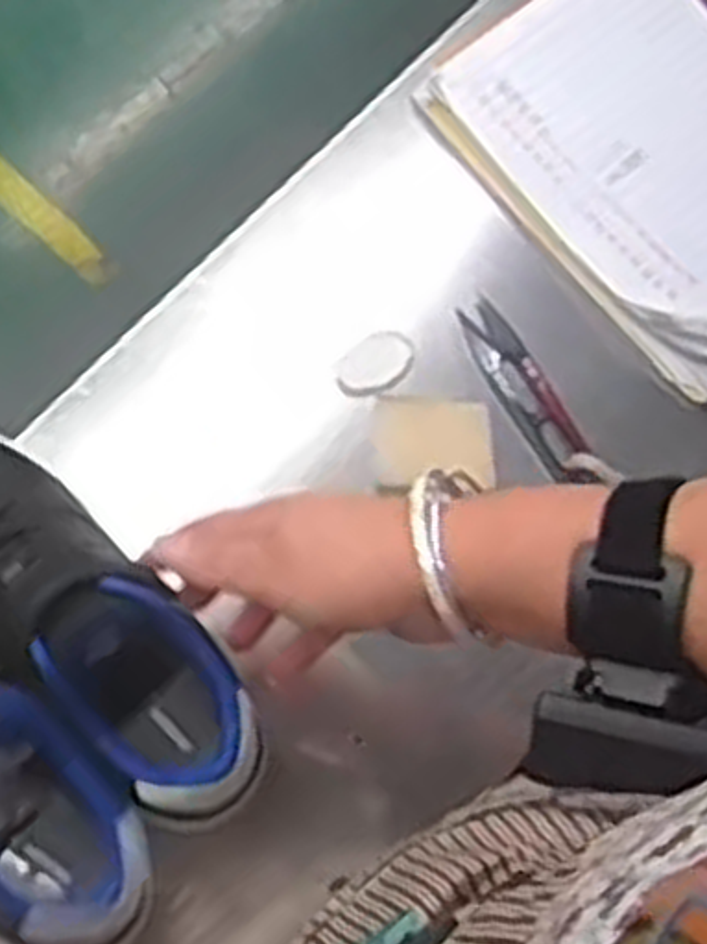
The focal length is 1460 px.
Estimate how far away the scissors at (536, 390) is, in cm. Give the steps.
Edge pixels: (461, 307), (592, 483)
Actual span across the view ≈ 10.4 cm
Apparent span = √((592 - 461)² + (483 - 307)²) = 219 px
Depth = focal length · actual span / apparent span = 1460 · 10.4 / 219 = 69.3 cm
